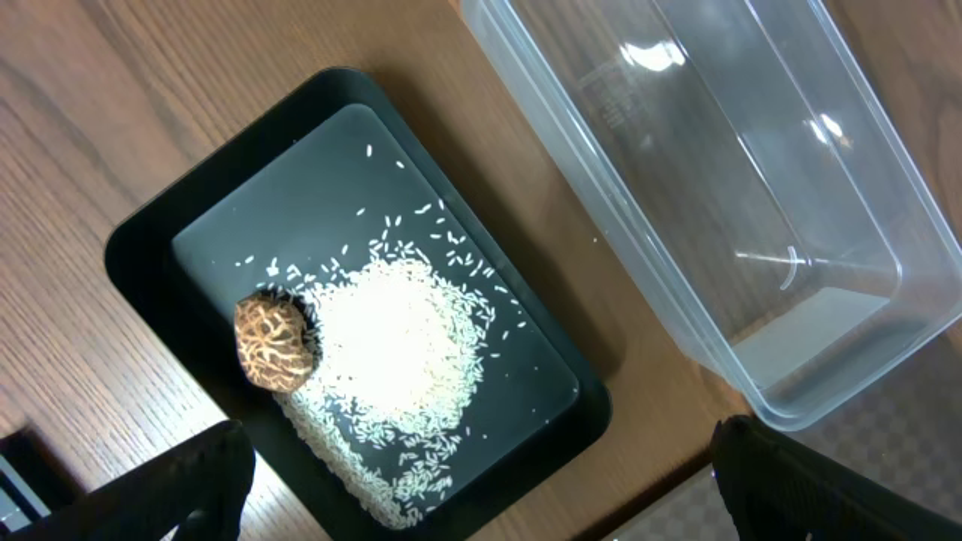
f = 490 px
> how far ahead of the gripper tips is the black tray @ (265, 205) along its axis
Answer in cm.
roughly 22.8 cm
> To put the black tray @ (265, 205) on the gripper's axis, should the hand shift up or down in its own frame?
down
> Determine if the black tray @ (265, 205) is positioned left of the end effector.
yes
